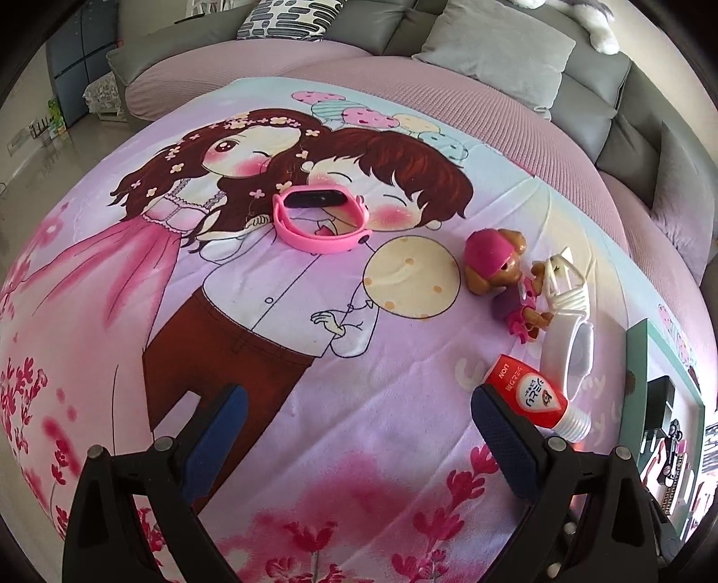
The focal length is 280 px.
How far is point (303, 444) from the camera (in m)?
0.117
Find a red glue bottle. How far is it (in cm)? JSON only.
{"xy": [532, 397], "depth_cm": 12.0}
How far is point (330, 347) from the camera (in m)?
0.141
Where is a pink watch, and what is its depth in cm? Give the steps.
Position in the image: (297, 197)
Endpoints: (273, 221), (368, 217)
Apparent size = √((368 - 273)² + (221 - 217)²) = 95 px
Actual size ≈ 6.0 cm
Depth = focal length · actual size / apparent size = 280 · 6.0 / 95 = 17.7 cm
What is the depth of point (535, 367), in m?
0.154
